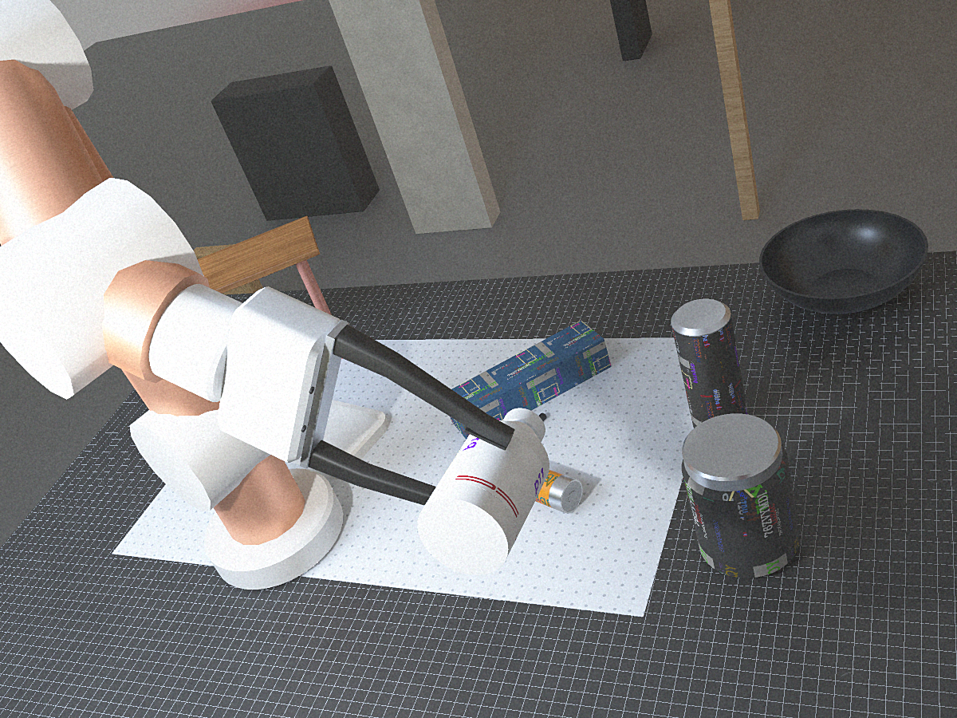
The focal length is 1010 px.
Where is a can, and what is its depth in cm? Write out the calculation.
Position in the image: (708, 360)
Edge pixels: (680, 367), (737, 354)
Size in the image = √((737 - 680)² + (367 - 354)²) = 58 px
Physical size ≈ 5.1 cm
Depth = focal length · physical size / size in the image = 1010 · 5.1 / 58 = 88.8 cm
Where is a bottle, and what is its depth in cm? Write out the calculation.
Position in the image: (486, 498)
Edge pixels: (448, 468), (530, 509)
Size in the image = √((530 - 448)² + (509 - 468)²) = 92 px
Physical size ≈ 5.6 cm
Depth = focal length · physical size / size in the image = 1010 · 5.6 / 92 = 61.5 cm
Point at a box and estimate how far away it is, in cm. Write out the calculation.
Position in the image: (537, 373)
Edge pixels: (521, 351), (547, 401)
Size in the image = √((547 - 521)² + (401 - 351)²) = 56 px
Physical size ≈ 6.1 cm
Depth = focal length · physical size / size in the image = 1010 · 6.1 / 56 = 110.0 cm
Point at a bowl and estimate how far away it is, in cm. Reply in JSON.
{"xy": [844, 260], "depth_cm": 112.0}
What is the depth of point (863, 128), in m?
2.93
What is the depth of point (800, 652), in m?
0.76
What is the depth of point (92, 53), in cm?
640.2
